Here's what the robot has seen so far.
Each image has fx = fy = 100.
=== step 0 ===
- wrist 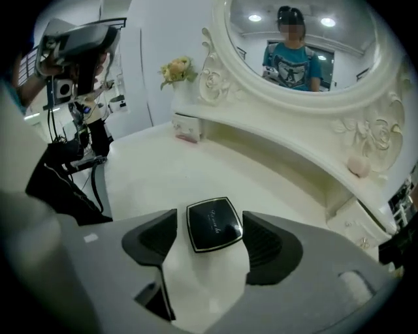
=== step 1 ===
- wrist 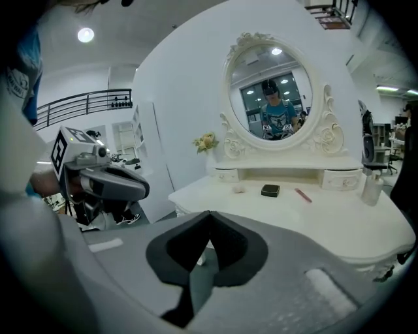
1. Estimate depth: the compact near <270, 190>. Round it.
13 inches
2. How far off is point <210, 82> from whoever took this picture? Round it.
23 inches
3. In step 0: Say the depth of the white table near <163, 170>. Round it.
8 inches
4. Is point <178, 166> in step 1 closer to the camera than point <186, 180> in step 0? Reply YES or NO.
NO
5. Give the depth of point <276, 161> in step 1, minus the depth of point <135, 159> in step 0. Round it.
7 inches
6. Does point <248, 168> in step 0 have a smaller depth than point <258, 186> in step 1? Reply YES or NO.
YES
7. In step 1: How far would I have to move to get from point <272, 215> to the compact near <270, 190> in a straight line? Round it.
5 inches
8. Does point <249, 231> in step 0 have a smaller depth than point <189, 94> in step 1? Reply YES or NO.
YES
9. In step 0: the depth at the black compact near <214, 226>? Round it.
4 inches
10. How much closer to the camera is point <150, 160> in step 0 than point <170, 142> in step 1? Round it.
40 inches
